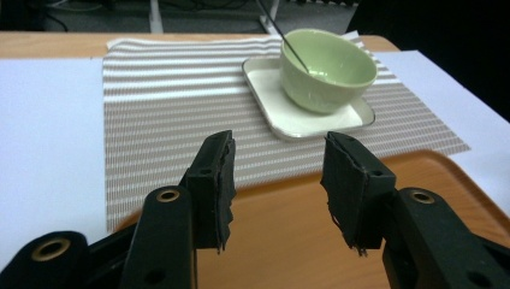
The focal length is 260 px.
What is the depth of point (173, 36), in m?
0.431
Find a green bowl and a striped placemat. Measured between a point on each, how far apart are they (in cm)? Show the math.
Green bowl: at (322, 88), depth ≈ 28.4 cm
Striped placemat: at (179, 98), depth ≈ 31.4 cm
Offset across the image ≈ 16.5 cm
Depth offset = 31.4 − 28.4 = 3.0 cm
Distance = √(offset across the image² + depth offset²) = √(16.5² + 3.0²) = 16.8 cm
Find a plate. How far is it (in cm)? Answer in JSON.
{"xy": [296, 123], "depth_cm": 32.3}
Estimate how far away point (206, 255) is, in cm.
20.2
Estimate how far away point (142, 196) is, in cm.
22.6
